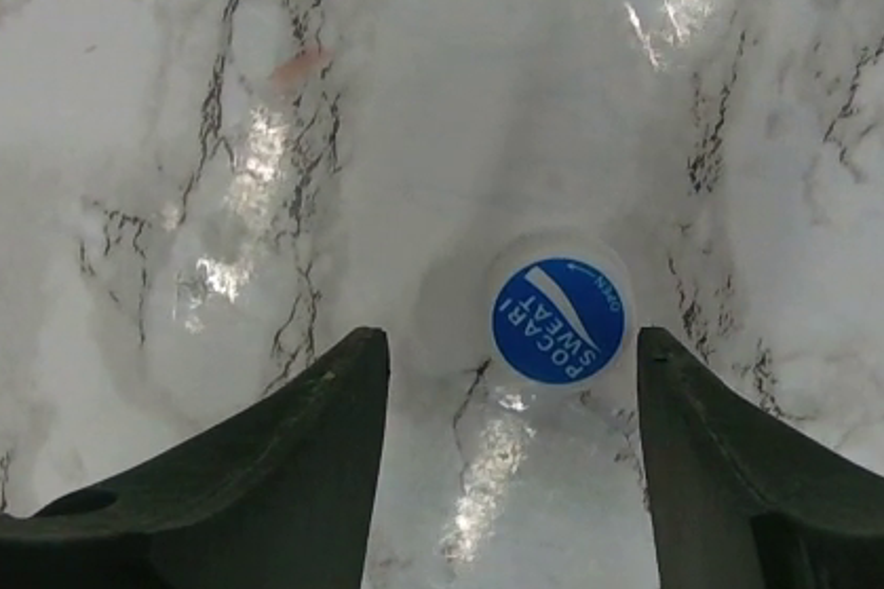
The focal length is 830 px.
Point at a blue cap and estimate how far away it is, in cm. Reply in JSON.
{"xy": [560, 313], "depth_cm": 15.3}
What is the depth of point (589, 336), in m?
0.154
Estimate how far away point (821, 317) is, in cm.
17.0
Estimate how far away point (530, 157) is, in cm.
16.2
